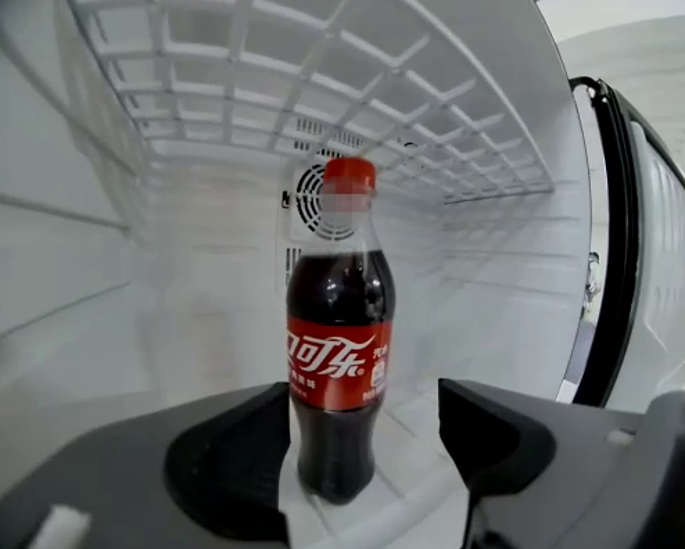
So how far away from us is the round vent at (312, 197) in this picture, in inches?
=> 7.9 inches
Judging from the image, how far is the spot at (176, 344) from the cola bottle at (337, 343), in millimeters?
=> 170 millimeters
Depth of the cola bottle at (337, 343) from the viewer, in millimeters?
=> 86 millimeters
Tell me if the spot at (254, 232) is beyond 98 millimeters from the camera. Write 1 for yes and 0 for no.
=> 1
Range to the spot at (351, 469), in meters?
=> 0.093 meters
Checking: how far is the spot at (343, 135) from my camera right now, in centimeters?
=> 21.3 centimeters
